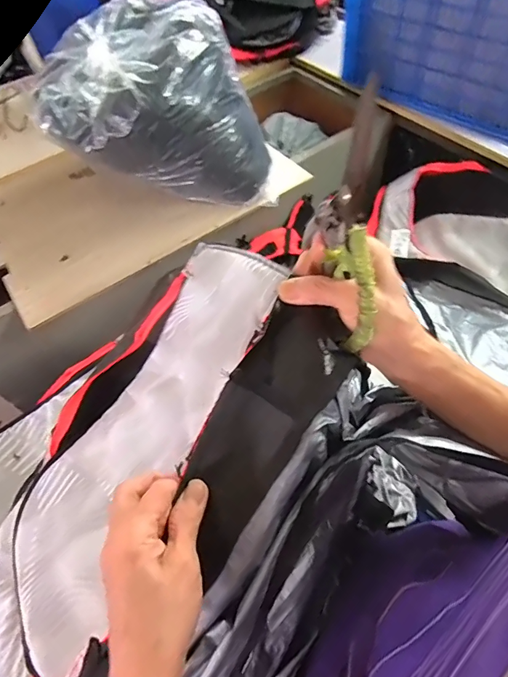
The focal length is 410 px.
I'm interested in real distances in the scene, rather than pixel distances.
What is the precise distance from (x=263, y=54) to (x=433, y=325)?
921 millimetres

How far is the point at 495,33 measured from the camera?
0.804 metres

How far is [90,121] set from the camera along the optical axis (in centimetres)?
72.9

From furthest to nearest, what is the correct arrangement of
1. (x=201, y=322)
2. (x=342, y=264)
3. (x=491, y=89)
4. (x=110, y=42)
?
(x=491, y=89) → (x=110, y=42) → (x=201, y=322) → (x=342, y=264)

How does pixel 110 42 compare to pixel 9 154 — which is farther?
pixel 9 154

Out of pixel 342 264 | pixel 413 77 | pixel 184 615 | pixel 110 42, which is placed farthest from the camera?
pixel 413 77

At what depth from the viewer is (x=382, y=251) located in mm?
305

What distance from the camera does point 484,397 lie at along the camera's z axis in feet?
1.009

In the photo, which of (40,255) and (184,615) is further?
(40,255)

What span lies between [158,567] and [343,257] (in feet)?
0.752

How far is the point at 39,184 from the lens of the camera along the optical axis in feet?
3.222

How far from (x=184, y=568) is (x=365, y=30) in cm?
119.5

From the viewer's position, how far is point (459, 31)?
0.847 meters

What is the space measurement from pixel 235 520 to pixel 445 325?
65.3 cm

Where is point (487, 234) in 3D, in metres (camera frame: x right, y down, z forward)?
(0.527, -0.235, 0.913)

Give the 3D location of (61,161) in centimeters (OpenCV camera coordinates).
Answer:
(-48.5, -44.7, 102.7)

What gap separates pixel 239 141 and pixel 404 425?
68.5 centimetres

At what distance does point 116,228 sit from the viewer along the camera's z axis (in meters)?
0.894

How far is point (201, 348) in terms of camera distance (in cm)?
44.5

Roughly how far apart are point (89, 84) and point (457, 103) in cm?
80.3

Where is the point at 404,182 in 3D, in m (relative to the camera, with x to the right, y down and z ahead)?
(0.371, -0.385, 0.996)

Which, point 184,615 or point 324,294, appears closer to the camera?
point 184,615

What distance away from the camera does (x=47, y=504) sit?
521mm
